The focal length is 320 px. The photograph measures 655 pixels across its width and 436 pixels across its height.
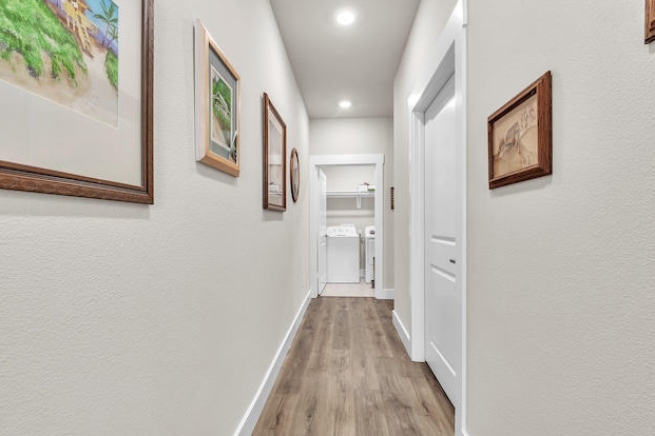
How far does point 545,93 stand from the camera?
86cm

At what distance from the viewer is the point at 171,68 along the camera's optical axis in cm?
93

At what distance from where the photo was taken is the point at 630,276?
620mm

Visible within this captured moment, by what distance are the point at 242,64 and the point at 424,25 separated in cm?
131

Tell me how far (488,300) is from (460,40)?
115 cm

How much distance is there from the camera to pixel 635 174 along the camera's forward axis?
61 cm

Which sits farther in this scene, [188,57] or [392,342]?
[392,342]

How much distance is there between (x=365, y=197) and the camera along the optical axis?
243 inches

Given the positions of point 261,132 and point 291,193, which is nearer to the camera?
point 261,132

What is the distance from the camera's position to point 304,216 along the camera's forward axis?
3781 millimetres

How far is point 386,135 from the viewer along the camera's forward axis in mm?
4554

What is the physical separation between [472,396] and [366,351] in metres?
1.36

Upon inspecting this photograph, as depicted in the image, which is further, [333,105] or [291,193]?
[333,105]

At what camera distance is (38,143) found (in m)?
0.52

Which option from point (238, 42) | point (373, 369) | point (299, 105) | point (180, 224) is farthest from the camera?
point (299, 105)

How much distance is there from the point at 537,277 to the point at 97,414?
113 cm

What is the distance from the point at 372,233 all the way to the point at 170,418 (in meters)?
4.82

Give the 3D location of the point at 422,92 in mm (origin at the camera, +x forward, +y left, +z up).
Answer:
(2140, -640, 850)

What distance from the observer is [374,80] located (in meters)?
3.40

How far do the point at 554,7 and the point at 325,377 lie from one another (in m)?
2.23

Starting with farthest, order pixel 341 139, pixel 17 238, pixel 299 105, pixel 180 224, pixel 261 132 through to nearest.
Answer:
1. pixel 341 139
2. pixel 299 105
3. pixel 261 132
4. pixel 180 224
5. pixel 17 238

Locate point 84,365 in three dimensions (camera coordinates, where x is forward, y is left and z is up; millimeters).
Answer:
(617, 475, -290)

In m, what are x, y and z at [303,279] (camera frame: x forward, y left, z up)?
(3.65, 0.28, -0.71)
